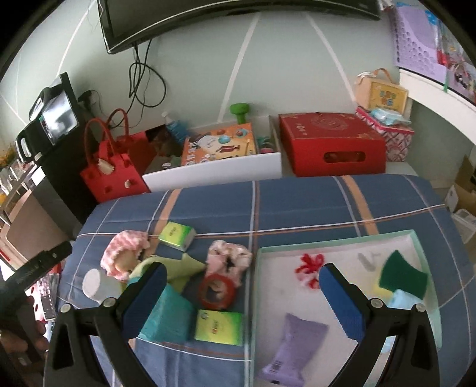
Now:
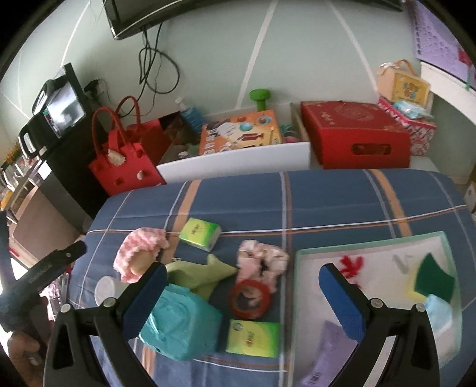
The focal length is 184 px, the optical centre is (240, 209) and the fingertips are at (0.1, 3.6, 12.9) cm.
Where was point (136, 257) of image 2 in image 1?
[121, 255]
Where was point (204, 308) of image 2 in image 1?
[176, 299]
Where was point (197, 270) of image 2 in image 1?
[171, 266]
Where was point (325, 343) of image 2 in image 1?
[286, 333]
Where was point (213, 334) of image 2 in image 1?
[183, 322]
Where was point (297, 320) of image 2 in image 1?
[257, 311]
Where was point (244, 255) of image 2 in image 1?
[213, 253]
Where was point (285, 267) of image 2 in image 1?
[249, 264]
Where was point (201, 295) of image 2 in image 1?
[175, 288]
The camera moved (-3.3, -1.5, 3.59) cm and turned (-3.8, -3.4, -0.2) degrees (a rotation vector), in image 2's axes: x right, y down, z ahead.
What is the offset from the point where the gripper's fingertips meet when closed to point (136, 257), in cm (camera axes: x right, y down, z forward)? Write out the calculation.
Match in image 1: (121, 255)
Lens distortion: too large to triangulate
Estimated depth ≈ 27.6 cm
Right of the camera ≈ -18.2 cm
Down from the camera ≈ 8.2 cm
From the fingertips = (right, down, depth) - fingertips = (-18.2, 8.2, 27.6) - (0.1, 3.6, 12.9) = (-18.3, 4.6, 14.7) cm
Between the fingers? no
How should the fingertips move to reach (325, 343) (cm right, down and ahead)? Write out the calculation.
Match in image 1: (286, 333)
Lens distortion: too large to triangulate
Estimated depth ≈ 15.8 cm
Right of the camera ≈ 10.1 cm
Down from the camera ≈ 15.9 cm
From the fingertips = (right, down, depth) - fingertips = (10.1, 15.9, 15.8) - (0.1, 3.6, 12.9) = (10.0, 12.3, 2.9) cm
Between the fingers? no
